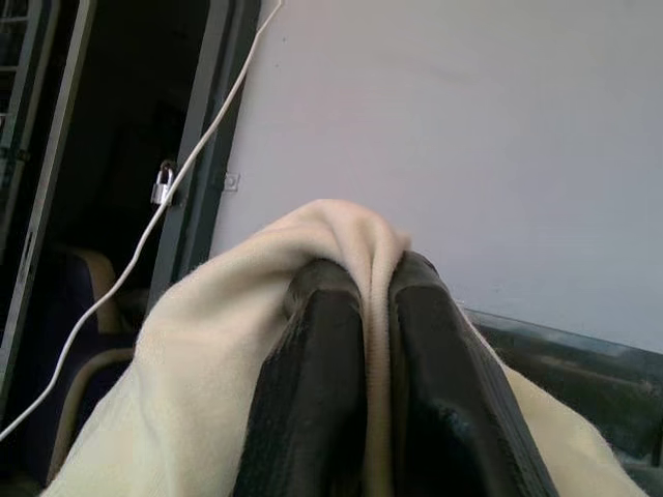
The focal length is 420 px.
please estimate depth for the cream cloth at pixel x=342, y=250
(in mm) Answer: Somewhere near 85 mm.
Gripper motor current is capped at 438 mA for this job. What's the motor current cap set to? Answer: 438 mA
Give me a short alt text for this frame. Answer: Gripper holding cream fabric near a doorway
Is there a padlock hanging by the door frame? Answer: Yes
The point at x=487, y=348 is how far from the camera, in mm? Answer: 67 mm.
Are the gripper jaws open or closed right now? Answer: Nearly closed, pinching fabric
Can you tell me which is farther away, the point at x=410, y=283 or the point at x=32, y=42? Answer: It's the point at x=32, y=42.
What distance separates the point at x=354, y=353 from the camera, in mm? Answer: Estimated at 61 mm.
